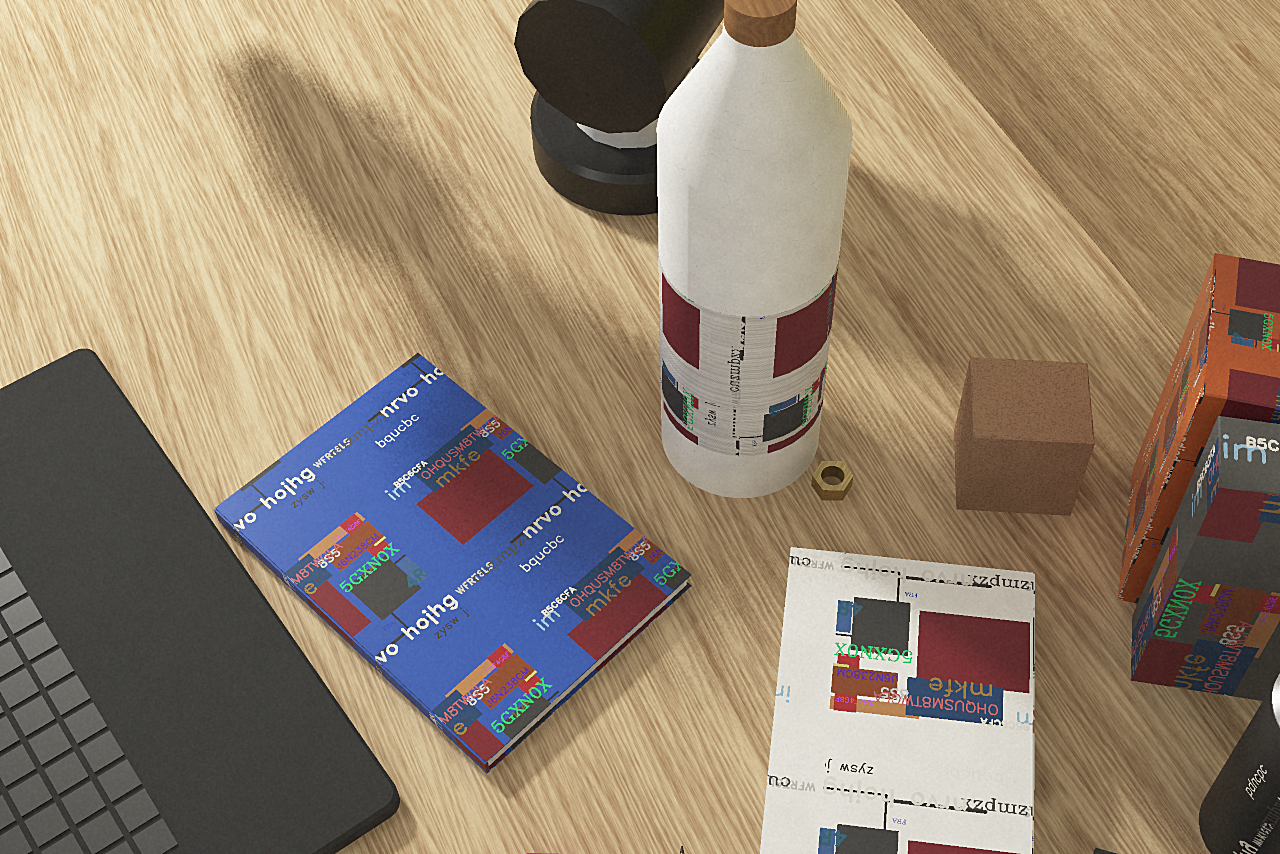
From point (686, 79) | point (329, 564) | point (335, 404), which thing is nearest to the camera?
point (686, 79)

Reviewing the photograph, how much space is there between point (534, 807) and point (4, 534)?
0.325 m

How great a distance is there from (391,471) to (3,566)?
20.8 centimetres

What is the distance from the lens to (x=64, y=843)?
812mm

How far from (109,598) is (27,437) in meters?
0.122

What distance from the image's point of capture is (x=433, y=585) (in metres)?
0.892

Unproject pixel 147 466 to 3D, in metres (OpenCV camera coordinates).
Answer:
(-0.269, 0.022, 0.940)

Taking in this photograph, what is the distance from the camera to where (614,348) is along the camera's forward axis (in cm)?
99.7

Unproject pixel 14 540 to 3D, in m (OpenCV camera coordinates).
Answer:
(-0.332, 0.060, 0.913)

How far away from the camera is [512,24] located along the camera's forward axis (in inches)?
45.75

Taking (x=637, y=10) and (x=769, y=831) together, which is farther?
(x=637, y=10)

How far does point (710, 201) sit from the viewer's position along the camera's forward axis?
29.63 inches

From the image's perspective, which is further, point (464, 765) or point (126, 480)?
point (126, 480)

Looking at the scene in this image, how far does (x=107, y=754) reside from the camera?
83.8 centimetres

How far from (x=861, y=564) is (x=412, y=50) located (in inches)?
19.68

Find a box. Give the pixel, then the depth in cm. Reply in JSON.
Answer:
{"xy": [1200, 392], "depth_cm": 75.1}

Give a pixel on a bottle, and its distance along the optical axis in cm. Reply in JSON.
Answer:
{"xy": [748, 254], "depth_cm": 77.3}

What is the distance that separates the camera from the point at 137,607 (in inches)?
34.95

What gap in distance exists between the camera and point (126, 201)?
1073 mm
